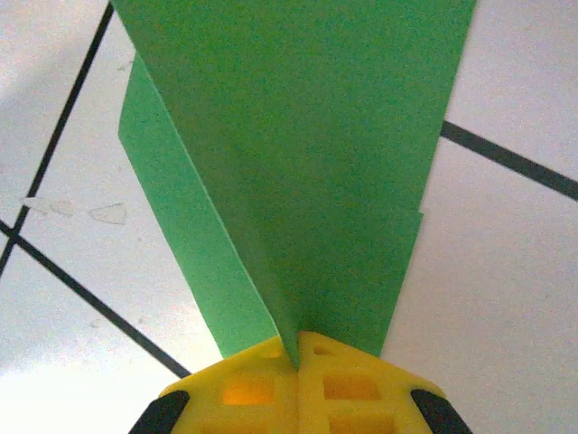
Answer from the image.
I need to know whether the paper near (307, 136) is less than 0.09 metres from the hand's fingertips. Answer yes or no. yes
